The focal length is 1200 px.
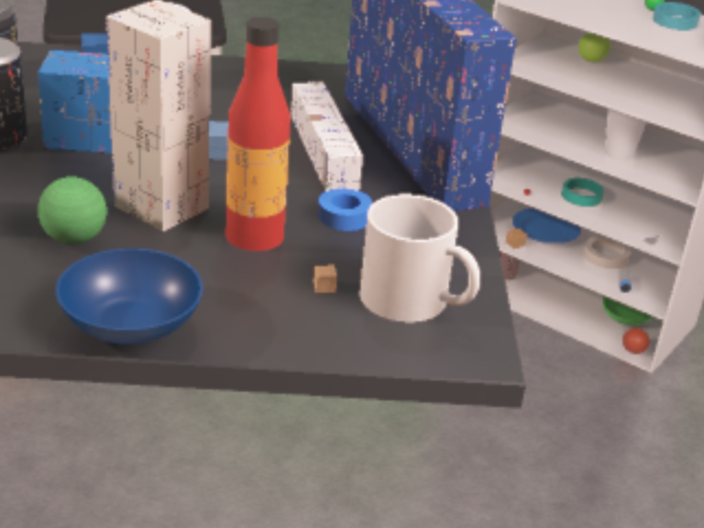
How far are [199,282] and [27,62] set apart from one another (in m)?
0.608

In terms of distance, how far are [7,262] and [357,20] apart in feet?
1.790

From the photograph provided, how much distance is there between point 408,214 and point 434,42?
8.59 inches

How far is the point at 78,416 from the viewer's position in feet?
7.900

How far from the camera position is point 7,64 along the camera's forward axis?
4.292ft

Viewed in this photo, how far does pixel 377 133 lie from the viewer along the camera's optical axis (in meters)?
1.464

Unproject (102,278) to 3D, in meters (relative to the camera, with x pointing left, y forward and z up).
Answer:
(0.235, 1.127, -0.013)

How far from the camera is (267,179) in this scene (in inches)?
46.53

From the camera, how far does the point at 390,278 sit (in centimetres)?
111.8

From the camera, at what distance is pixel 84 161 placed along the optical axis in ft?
4.438

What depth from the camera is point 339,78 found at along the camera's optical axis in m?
1.595

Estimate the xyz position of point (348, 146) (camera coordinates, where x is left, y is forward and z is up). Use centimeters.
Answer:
(0.4, 133.7, 13.0)

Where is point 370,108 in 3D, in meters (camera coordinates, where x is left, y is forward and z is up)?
(-0.023, 1.473, 0.189)

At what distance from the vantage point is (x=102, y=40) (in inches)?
60.37

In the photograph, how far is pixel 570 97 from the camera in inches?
110.93
